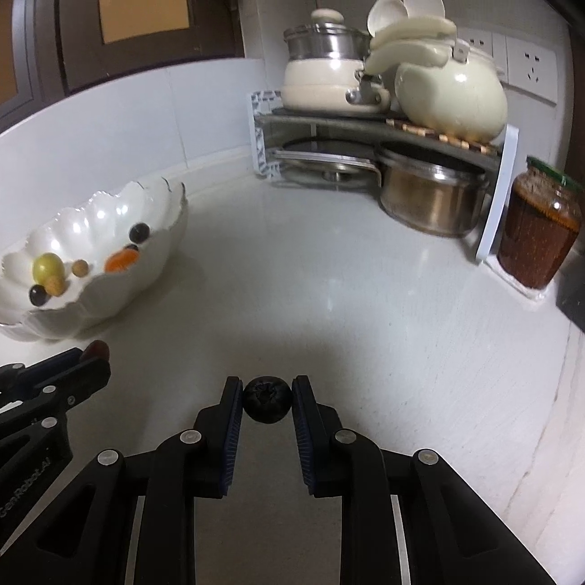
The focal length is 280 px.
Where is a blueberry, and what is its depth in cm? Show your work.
Location: (267, 400)
Opposite edges: (267, 376), (267, 424)
Apparent size = 424 - 376 = 48 px
Physical size ≈ 2.1 cm
Depth = focal length * physical size / apparent size = 280 * 2.1 / 48 = 12.2 cm
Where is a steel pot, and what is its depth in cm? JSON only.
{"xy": [429, 197], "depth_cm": 27.2}
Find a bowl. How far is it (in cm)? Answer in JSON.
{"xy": [82, 310], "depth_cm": 18.4}
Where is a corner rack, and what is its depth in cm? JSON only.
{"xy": [375, 130], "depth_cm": 25.7}
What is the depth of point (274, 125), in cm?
41.4
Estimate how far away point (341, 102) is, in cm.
28.2
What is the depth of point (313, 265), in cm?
27.3
